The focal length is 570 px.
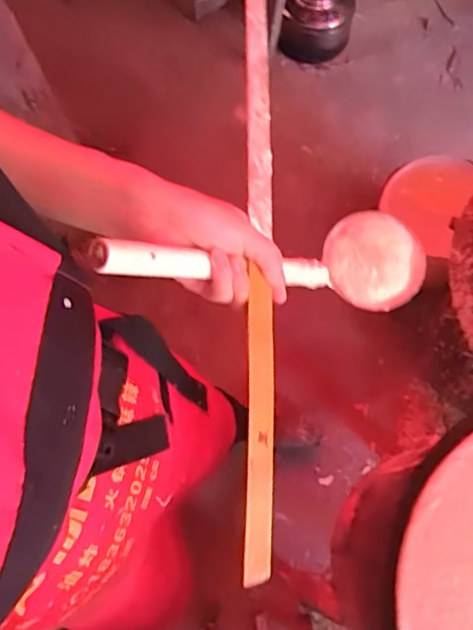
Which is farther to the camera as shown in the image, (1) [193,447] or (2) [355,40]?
(2) [355,40]

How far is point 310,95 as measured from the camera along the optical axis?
62.11 inches

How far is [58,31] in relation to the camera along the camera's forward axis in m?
1.68

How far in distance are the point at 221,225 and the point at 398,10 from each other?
1570 mm

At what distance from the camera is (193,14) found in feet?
5.40

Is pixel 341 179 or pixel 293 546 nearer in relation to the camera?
pixel 293 546

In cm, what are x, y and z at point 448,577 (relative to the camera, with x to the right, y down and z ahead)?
(18.4, 22.6, 48.3)

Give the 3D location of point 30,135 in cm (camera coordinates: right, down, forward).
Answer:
(-14.1, -12.4, 39.9)

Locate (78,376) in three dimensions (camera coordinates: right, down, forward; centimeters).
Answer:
(-8.4, 3.3, 31.3)

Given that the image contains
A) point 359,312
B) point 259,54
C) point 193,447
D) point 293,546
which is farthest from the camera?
point 359,312

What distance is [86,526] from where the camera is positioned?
41.6 centimetres

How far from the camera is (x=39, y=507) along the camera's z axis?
11.36 inches

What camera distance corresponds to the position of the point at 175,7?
1.66 metres

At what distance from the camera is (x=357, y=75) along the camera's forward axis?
5.188 feet

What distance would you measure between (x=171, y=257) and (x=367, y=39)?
5.145 ft

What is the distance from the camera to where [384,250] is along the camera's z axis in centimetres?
52.9

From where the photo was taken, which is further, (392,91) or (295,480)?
(392,91)

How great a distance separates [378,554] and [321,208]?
1.06m

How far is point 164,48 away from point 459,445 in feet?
5.00

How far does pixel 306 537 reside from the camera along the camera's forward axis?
1.25m

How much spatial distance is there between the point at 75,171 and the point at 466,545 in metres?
0.45

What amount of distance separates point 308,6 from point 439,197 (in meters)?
0.64

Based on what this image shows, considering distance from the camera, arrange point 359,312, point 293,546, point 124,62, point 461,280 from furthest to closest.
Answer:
1. point 124,62
2. point 359,312
3. point 293,546
4. point 461,280
